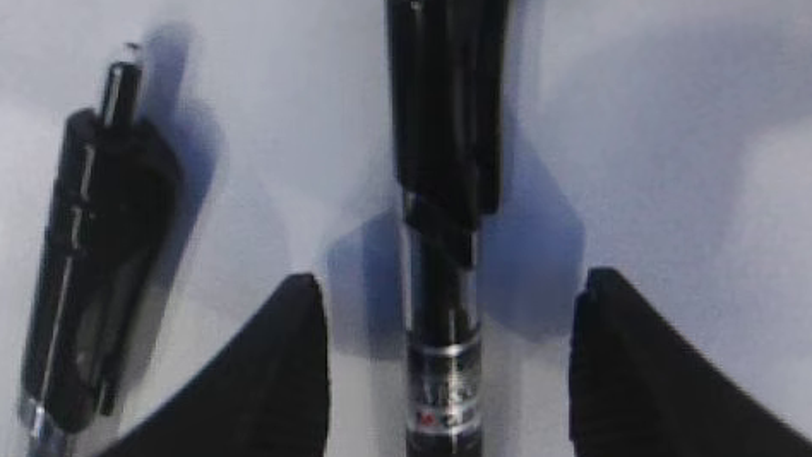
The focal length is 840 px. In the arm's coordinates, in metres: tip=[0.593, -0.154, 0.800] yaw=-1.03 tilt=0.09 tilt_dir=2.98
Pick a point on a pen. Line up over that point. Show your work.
Pen: pixel (115, 190)
Spot straight below the gripper: (444, 296)
Error right in the picture ~ -0.043 m
Error up in the picture ~ 0.019 m
Picture right, in the arm's axes = (cos(yaw), sin(yaw)) = (cos(-1.03), sin(-1.03)) = (0.515, -0.857)
Picture up, in the arm's axes = (-sin(yaw), cos(yaw)) = (0.857, 0.515)
Move = error right * picture right + error up * picture up = -0.043 * (0.515, -0.857) + 0.019 * (0.857, 0.515) = (-0.006, 0.047) m
New position = tip + move = (0.593, -0.154) + (-0.006, 0.047) = (0.587, -0.107) m
Distance to move = sqrt((-0.006)**2 + 0.047**2) = 0.047 m
Lined up already (within 0.02 m)? 0.047 >= 0.02, so no
